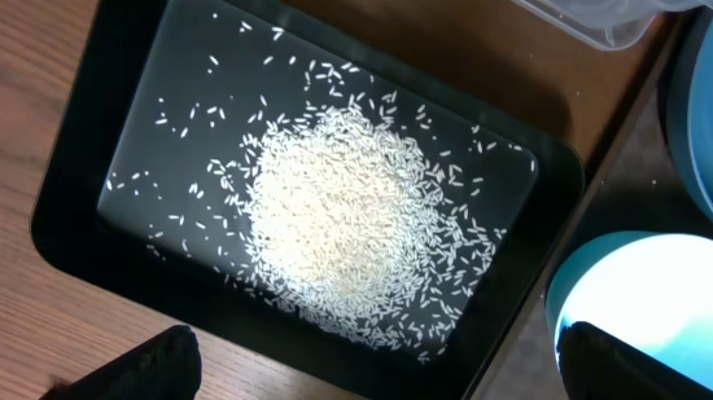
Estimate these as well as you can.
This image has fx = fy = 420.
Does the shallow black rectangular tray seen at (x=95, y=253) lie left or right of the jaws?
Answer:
left
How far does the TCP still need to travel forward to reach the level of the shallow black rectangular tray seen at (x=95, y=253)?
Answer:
approximately 0.147 metres
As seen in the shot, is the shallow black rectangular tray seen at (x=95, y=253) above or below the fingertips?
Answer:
above
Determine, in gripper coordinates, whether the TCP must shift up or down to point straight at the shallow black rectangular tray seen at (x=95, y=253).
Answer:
down
